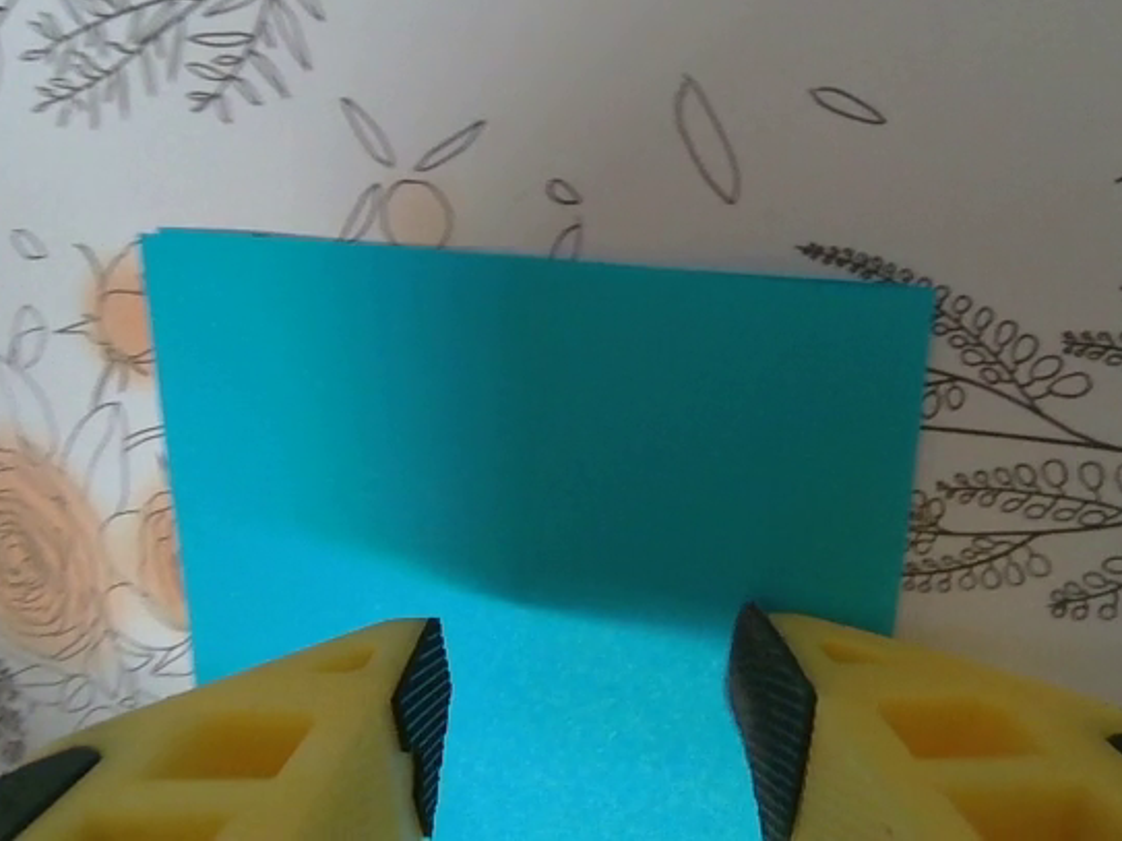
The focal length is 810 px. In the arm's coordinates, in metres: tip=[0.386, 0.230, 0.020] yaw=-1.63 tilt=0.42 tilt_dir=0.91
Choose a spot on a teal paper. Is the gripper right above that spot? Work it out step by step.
Teal paper: pixel (569, 459)
Going straight down, the gripper lands at: (610, 630)
Offset right in the picture ~ -0.004 m
Offset up in the picture ~ 0.022 m
Picture right, in the arm's axes = (cos(yaw), sin(yaw)) = (cos(-1.63), sin(-1.63)) = (-0.059, -0.998)
Picture up, in the arm's axes = (-sin(yaw), cos(yaw)) = (0.998, -0.059)
Move = offset right * picture right + offset up * picture up = -0.004 * (-0.059, -0.998) + 0.022 * (0.998, -0.059) = (0.022, 0.003) m
New position = tip + move = (0.386, 0.230) + (0.022, 0.003) = (0.408, 0.233) m
Distance to move = sqrt(0.022**2 + 0.003**2) = 0.022 m
Lined up (within 0.02 m)? 0.022 >= 0.02, so no
